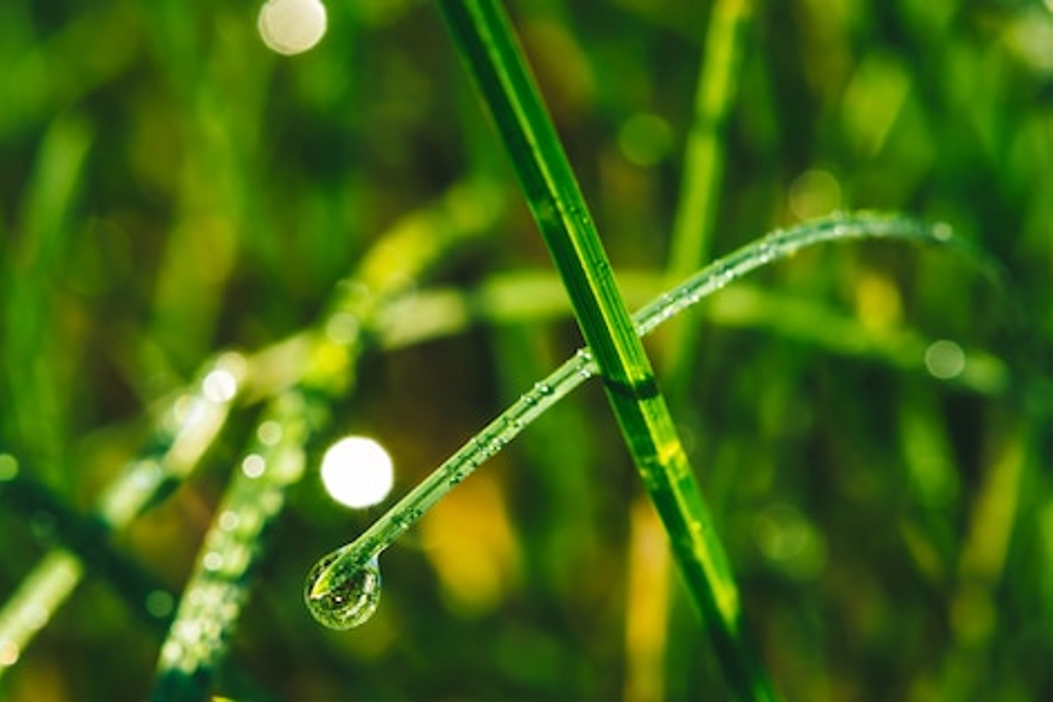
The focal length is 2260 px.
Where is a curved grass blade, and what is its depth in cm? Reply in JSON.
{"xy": [644, 323], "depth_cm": 9.9}
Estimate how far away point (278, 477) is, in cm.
12.0
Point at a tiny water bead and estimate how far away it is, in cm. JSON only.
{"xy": [343, 595], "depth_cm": 9.7}
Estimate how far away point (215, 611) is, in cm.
10.9
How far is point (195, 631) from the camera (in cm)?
10.9
